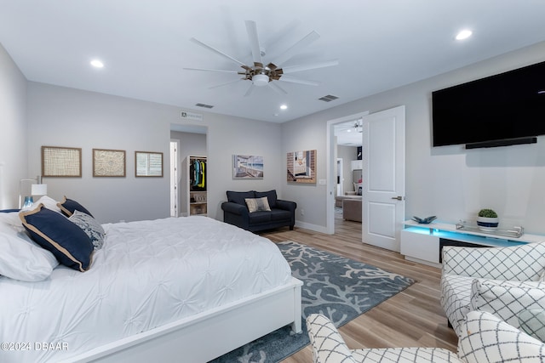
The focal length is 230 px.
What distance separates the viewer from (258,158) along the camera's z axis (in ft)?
19.4

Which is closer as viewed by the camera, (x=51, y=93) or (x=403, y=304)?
(x=403, y=304)

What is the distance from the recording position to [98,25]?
2.24 m

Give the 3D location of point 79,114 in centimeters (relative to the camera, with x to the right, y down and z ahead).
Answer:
(-320, -111, 385)

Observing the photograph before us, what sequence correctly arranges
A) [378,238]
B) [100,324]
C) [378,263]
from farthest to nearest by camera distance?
[378,238] → [378,263] → [100,324]

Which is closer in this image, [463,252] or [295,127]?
[463,252]

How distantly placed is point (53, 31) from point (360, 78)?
3.73 metres

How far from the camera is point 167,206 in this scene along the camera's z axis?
4695 millimetres

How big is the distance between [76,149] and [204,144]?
370 centimetres

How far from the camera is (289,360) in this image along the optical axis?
1.60 m

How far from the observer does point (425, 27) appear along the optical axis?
2309 millimetres

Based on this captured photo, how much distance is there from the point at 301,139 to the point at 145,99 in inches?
135

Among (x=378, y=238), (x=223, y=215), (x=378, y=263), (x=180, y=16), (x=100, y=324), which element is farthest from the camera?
(x=223, y=215)

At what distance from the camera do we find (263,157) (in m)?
6.02

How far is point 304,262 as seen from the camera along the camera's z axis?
3.41 metres

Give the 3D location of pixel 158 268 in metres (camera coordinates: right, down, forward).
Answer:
(-0.70, 0.54, 1.44)

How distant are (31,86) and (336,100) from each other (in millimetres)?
5009

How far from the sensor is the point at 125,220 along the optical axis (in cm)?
425

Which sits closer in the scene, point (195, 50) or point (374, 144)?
point (195, 50)

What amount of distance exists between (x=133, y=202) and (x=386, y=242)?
4.61m

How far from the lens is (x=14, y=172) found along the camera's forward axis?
2.89m

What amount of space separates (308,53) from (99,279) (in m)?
2.89

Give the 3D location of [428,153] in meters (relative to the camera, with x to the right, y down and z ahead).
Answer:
(2.38, -0.43, 3.54)
